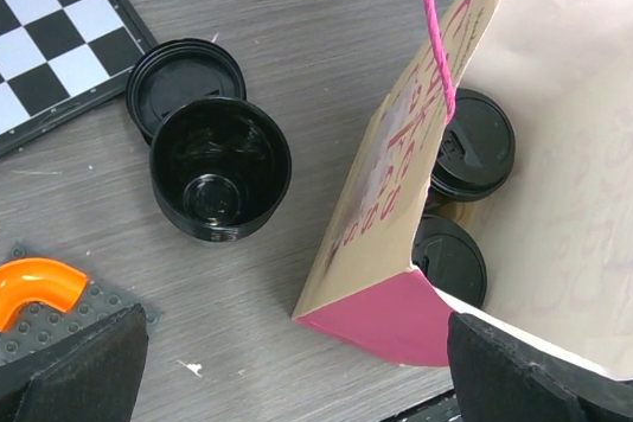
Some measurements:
**Question:** Horizontal alignment with the paper bag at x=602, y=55 requires moving which way, left or right? Reply in plain English.
**Answer:** Right, no doubt.

**Question:** Could you work out how far sideways the hand has to go to line up with the cup at x=218, y=145? Reply in plain English.
**Answer:** 6.1 centimeters to the left, roughly.

**Question:** How far in front of the end effector tip, along its axis, is the paper bag? Reply in plain English.
**Answer:** Close to 22.1 centimeters.

